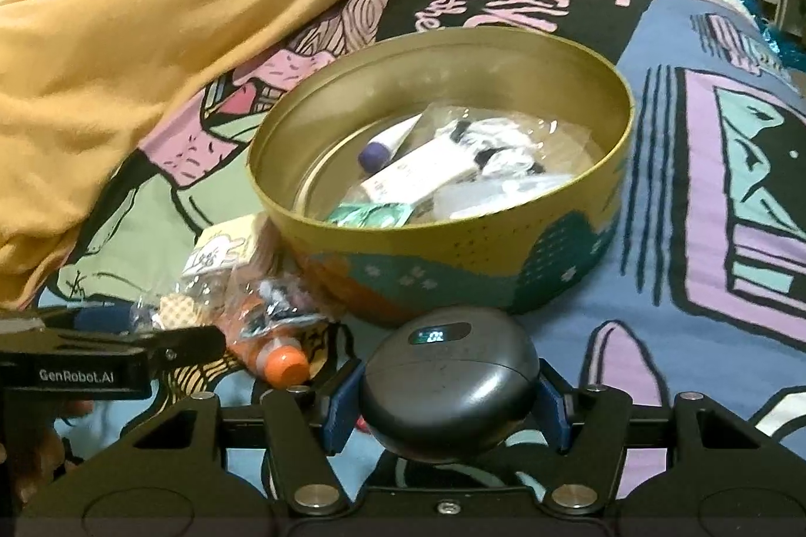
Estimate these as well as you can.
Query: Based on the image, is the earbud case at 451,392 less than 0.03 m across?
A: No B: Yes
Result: A
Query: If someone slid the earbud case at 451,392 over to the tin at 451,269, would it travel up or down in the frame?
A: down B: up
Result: B
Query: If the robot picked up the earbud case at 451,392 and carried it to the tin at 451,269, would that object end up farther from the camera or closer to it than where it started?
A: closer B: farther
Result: B
